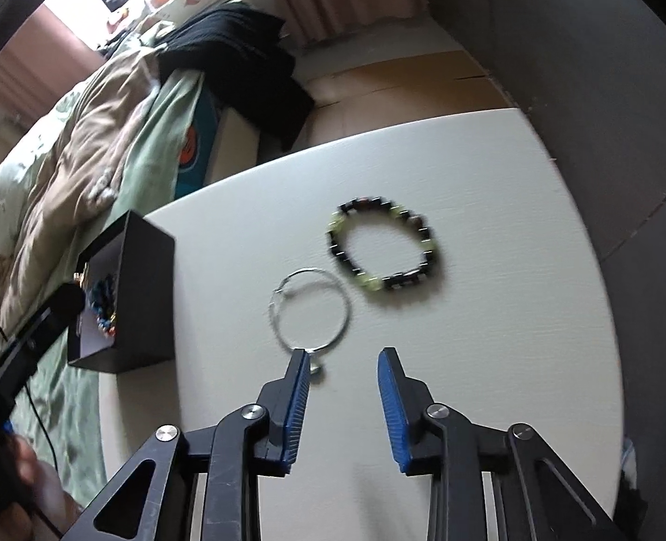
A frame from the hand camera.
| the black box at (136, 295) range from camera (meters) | 0.178 |
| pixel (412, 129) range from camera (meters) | 0.195 |
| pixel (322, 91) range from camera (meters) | 0.967 |
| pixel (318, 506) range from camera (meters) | 0.127 |
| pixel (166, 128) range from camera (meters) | 0.422 |
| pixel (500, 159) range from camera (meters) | 0.162 |
